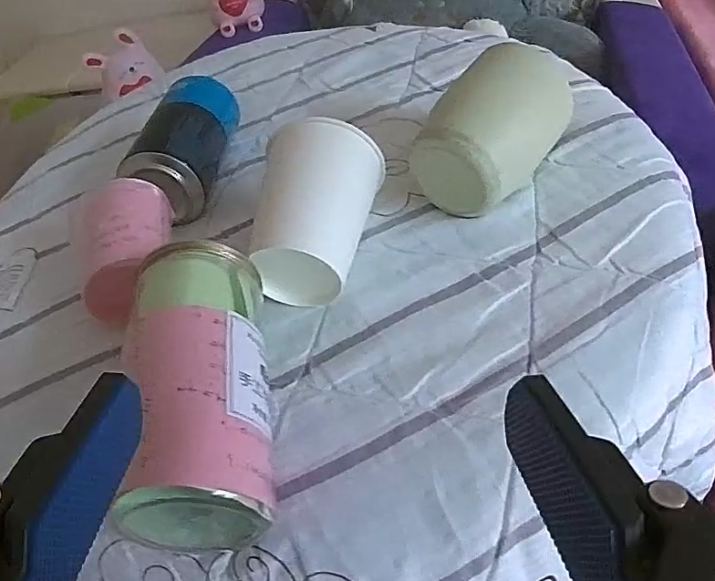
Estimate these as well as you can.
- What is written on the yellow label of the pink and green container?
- The label on that container is white, not yellow, and has dark printed characters on it.
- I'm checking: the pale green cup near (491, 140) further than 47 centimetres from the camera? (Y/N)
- N
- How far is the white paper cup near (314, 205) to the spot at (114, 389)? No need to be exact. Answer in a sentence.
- As the crow flies, the white paper cup near (314, 205) to the spot at (114, 389) is 19 centimetres.
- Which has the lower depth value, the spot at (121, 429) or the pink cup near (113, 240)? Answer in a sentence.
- In the comparison between the spot at (121, 429) and the pink cup near (113, 240), the closer to the camera is the spot at (121, 429).
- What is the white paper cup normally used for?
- Holding drinks
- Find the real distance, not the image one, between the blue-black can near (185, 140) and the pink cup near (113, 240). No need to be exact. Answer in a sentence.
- The segment joining the blue-black can near (185, 140) and the pink cup near (113, 240) has a length of 10 centimetres.
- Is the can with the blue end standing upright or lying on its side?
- It is lying on its side.
